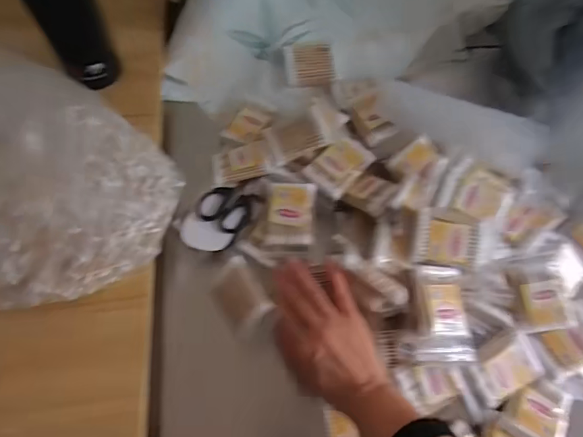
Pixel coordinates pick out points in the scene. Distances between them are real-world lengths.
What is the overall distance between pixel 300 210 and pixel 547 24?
372 millimetres

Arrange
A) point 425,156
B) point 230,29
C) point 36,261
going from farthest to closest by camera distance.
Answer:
point 230,29 > point 425,156 > point 36,261

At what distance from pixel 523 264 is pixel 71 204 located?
448 millimetres

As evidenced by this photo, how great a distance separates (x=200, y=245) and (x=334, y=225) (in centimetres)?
16.2

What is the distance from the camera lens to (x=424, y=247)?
0.469m

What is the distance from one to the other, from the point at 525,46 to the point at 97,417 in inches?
25.57

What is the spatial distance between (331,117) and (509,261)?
25.9 centimetres

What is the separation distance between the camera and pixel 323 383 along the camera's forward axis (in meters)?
0.417

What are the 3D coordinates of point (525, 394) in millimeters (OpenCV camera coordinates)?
(237, 179, 469)

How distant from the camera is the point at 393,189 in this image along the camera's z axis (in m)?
0.505

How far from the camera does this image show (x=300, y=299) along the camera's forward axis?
0.453 metres

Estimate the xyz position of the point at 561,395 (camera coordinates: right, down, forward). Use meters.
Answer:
(0.274, 0.180, 0.470)

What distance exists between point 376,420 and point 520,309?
0.211 m

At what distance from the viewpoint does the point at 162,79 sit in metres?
0.601

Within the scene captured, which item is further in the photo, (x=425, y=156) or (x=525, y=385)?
(x=425, y=156)

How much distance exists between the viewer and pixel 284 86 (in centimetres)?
62.6

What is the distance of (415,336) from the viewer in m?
0.455

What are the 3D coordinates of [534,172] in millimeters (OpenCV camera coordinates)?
(279, -52, 532)

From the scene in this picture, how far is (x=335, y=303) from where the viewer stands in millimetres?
465

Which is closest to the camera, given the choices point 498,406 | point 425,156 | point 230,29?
point 498,406

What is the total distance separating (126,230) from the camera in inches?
17.10

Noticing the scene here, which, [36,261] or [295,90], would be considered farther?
[295,90]

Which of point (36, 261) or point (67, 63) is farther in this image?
point (67, 63)
